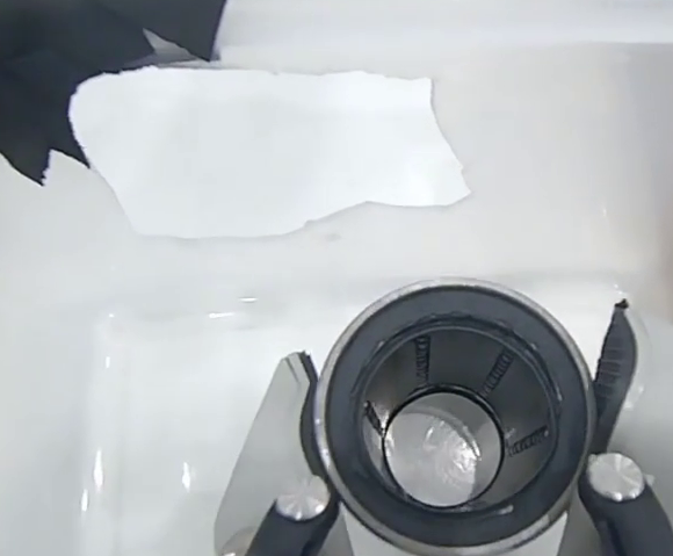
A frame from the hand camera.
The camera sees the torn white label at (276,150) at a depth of 12.0cm.
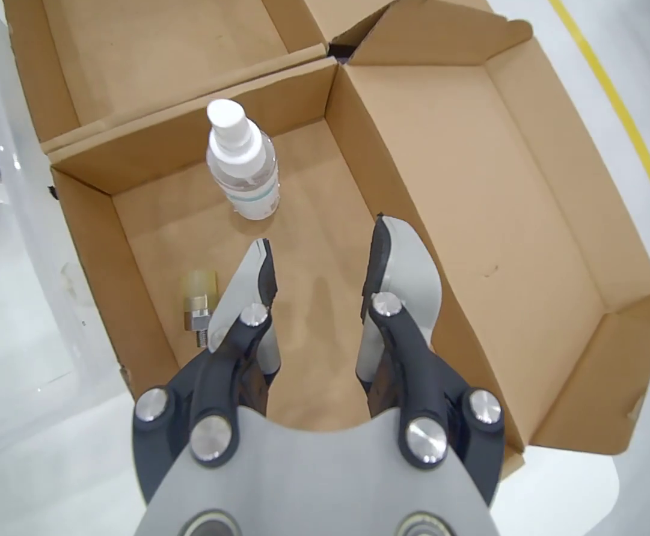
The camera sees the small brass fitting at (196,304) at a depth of 24.4cm.
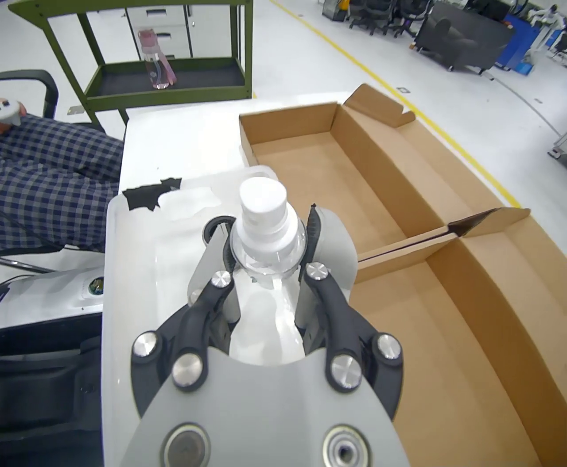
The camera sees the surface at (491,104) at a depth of 198.0cm.
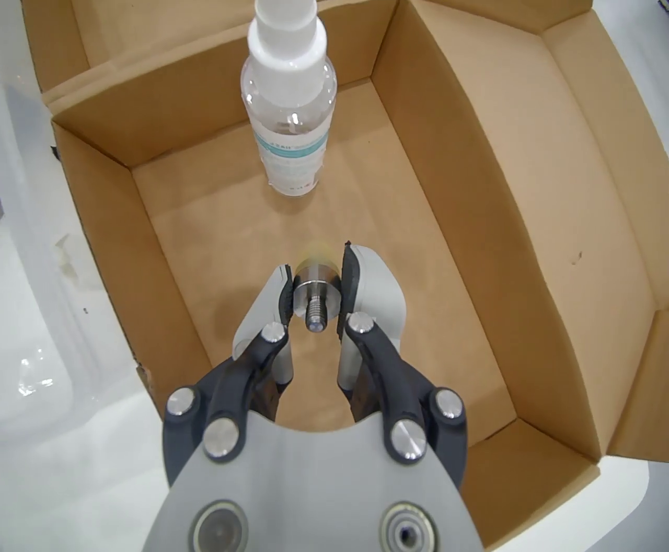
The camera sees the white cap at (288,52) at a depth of 7.6cm.
